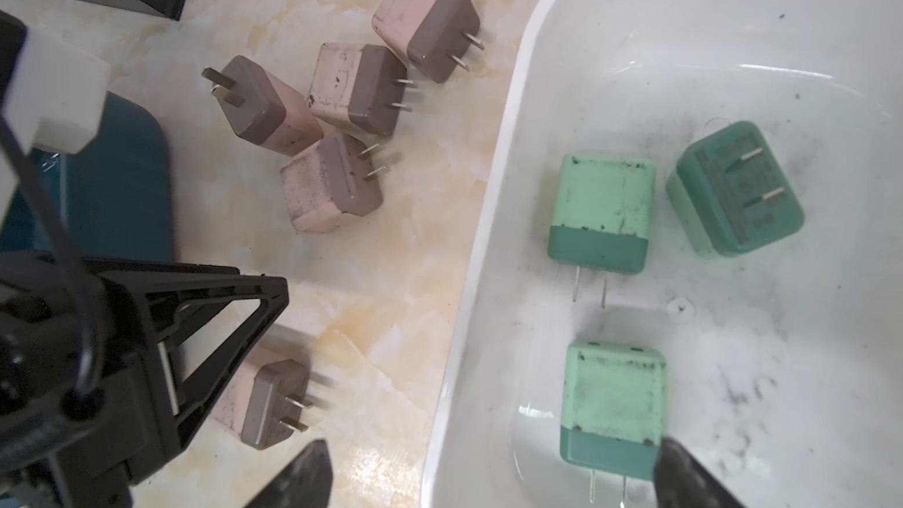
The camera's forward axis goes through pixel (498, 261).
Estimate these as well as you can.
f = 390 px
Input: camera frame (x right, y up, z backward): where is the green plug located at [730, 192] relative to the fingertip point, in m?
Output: [0.083, 0.071, -0.044]
